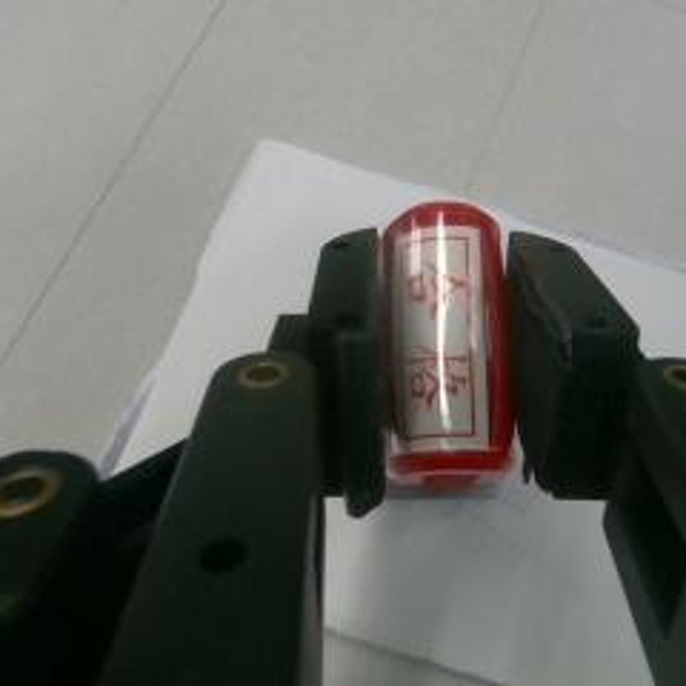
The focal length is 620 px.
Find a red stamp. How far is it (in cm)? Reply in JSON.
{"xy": [447, 350], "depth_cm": 10.3}
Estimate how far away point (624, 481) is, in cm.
8.1
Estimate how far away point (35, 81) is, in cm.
17.9
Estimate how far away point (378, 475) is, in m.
0.091
